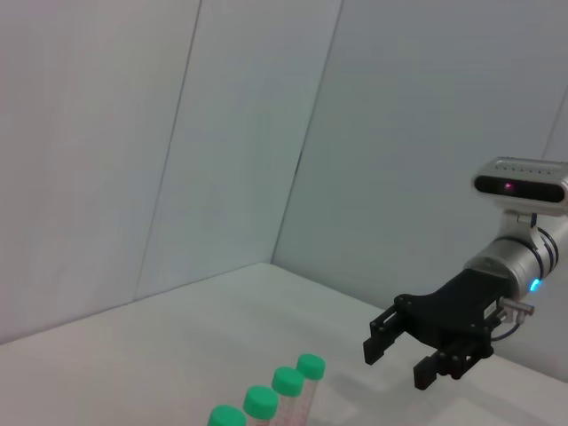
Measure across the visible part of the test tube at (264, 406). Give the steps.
True size ≈ 2.0 cm
Edge pixels: (243, 406), (277, 406)
Size in the image = 277 − 243 = 34 px
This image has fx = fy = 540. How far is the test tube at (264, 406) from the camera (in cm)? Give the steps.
Depth = focal length × true size / size in the image = 540 × 2.0 / 34 = 31.8 cm
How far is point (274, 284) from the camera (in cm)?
90.3
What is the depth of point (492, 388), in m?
0.73
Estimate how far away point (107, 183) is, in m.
0.58
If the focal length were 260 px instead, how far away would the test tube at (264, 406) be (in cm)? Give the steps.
Depth = focal length × true size / size in the image = 260 × 2.0 / 34 = 15.3 cm
